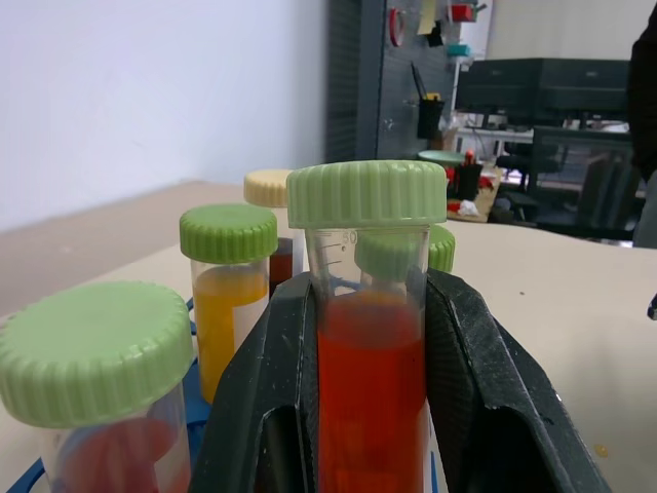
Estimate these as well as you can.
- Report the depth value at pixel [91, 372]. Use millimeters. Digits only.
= 92
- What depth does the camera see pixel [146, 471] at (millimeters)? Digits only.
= 113
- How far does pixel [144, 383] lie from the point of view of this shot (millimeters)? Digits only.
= 99
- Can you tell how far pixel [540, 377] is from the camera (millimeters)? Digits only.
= 61
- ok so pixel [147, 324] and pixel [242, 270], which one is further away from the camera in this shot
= pixel [242, 270]
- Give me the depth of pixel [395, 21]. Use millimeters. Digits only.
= 1188
